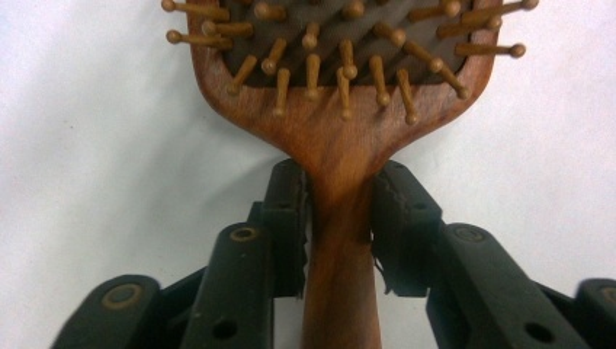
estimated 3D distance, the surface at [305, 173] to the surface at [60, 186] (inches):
3
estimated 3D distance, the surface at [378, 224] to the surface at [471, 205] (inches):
2
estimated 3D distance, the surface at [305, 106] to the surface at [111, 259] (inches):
4
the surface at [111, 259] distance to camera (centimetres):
11
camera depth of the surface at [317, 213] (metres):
0.09
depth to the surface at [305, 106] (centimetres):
8
